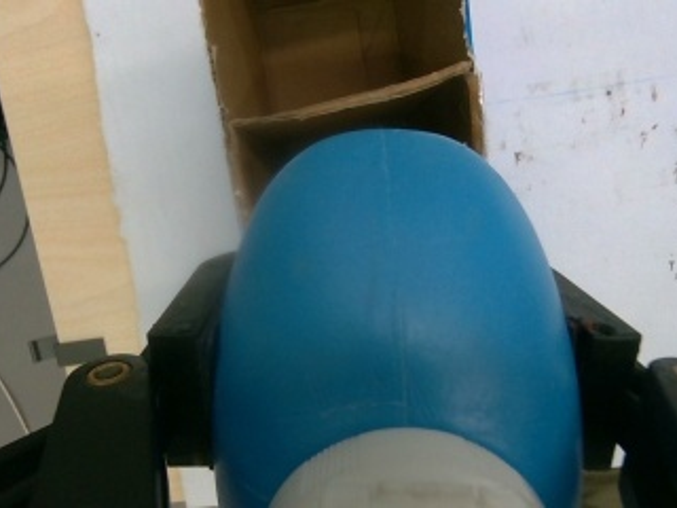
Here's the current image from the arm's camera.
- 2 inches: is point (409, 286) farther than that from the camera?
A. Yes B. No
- A
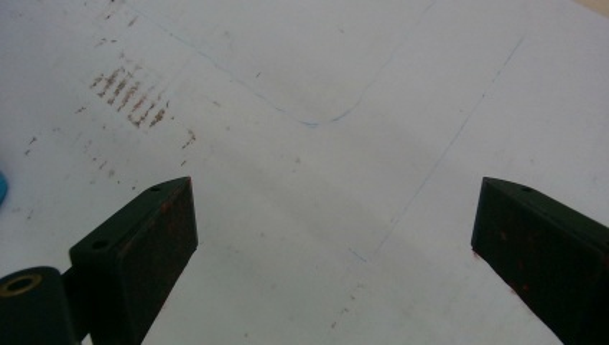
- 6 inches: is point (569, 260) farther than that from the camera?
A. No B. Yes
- A
